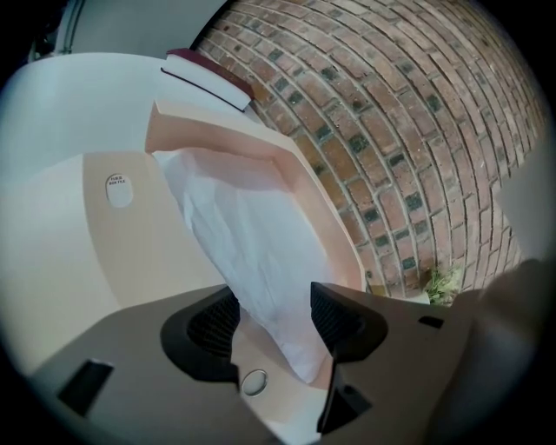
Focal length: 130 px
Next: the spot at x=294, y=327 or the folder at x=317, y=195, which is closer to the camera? spot at x=294, y=327
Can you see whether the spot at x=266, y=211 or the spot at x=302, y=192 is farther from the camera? spot at x=302, y=192
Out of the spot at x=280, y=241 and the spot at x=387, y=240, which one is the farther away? spot at x=387, y=240
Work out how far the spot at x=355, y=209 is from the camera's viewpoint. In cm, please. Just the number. 33.3
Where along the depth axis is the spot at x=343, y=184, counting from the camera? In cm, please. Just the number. 32.5
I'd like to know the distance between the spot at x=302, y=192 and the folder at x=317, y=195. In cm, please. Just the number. 2.7
